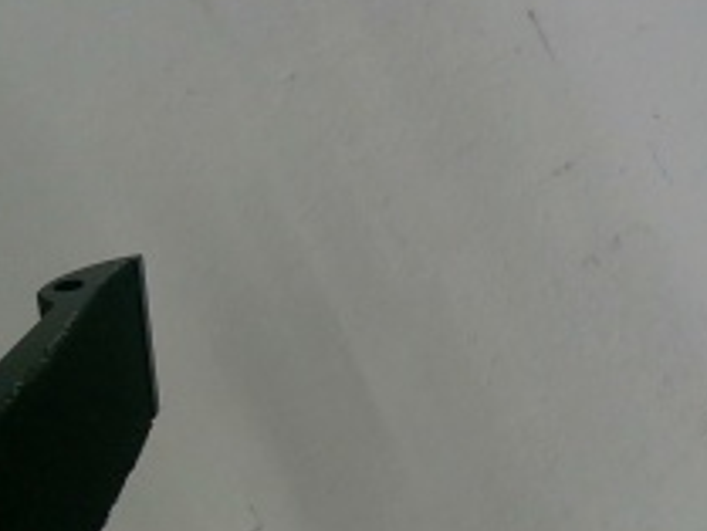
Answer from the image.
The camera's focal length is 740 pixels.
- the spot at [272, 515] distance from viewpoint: 19.7 cm
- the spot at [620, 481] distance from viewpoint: 21.3 cm
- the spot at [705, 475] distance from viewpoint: 21.7 cm
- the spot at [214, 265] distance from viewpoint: 19.6 cm
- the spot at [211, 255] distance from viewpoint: 19.6 cm
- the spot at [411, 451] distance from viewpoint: 20.3 cm
